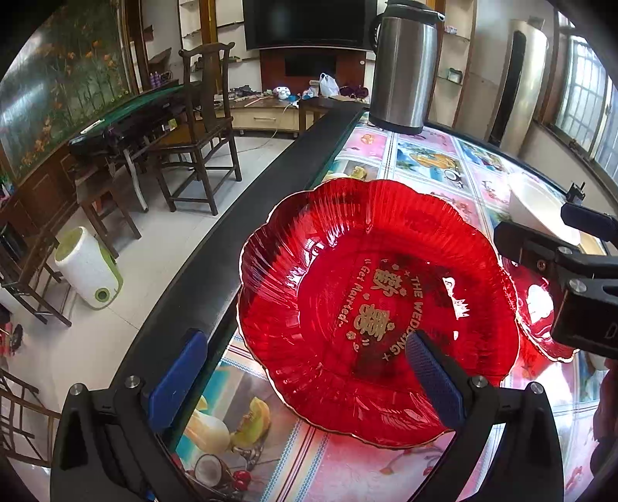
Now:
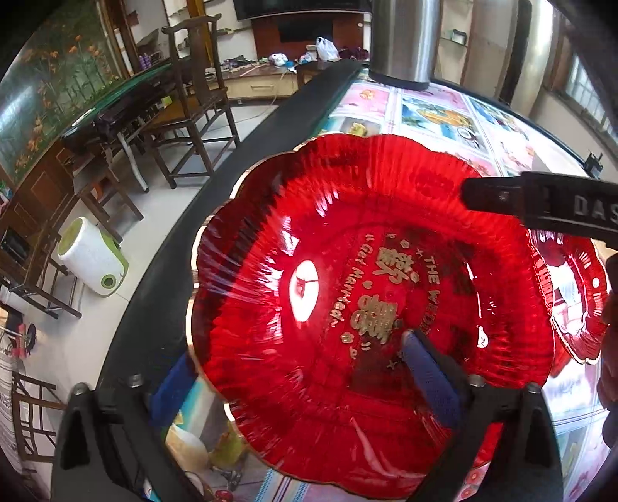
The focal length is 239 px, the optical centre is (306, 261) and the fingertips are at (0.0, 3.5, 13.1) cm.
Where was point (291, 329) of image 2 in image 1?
[308, 327]
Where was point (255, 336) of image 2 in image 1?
[282, 330]
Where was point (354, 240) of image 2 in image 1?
[356, 262]
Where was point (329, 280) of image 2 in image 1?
[336, 292]
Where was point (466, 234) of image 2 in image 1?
[446, 261]
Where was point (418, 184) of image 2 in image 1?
[407, 221]
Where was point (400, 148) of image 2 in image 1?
[394, 191]
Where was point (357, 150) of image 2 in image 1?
[360, 192]
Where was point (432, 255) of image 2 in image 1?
[417, 276]
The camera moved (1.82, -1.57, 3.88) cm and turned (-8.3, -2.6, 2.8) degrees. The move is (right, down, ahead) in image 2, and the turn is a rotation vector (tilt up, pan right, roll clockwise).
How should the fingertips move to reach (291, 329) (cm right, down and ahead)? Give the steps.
In image 1: (308, 327)
Lens distortion: small
Corrected for the turn = (308, 327) rotated by (8.3, 2.6, -2.8) degrees = (321, 291)
Disparity in y = 291 - 329 = -38 px
Pixels from centre = 291 - 261 = 30 px
Depth = (focal length * move down - pixels from centre * move ahead) / disparity = (239 * (-1.57) - 30 * 3.88) / (-38) = (-375.23 - 116.4) / (-38) = -491.63 / (-38) = 12.9 cm
Right of the camera = (x - centre x) * depth / focal length = (291 - 306) * 12.9 / 239 = -0.8 cm
Down from the camera = (y - centre y) * depth / focal length = (329 - 261) * 12.9 / 239 = 3.7 cm
From the fingertips = (right, down, depth) - fingertips = (-0.8, 3.7, 12.9) - (0.0, 3.5, 13.1) = (-0.8, 0.2, -0.2) cm
Between the fingers? yes
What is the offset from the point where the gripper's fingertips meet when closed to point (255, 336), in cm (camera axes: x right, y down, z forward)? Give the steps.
In image 1: (282, 330)
Lens distortion: small
Corrected for the turn = (282, 330) rotated by (8.3, 2.6, -2.8) degrees = (296, 294)
Disparity in y = 294 - 336 = -42 px
Pixels from centre = 294 - 261 = 33 px
Depth = (focal length * move down - pixels from centre * move ahead) / disparity = (239 * (-1.57) - 33 * 3.88) / (-42) = (-375.23 - 128.04) / (-42) = -503.27 / (-42) = 12.0 cm
Right of the camera: about -2.7 cm
Down from the camera: about 4.0 cm
From the fingertips = (right, down, depth) - fingertips = (-2.7, 4.0, 12.0) - (0.0, 3.5, 13.1) = (-2.7, 0.5, -1.1) cm
Between the fingers? maybe
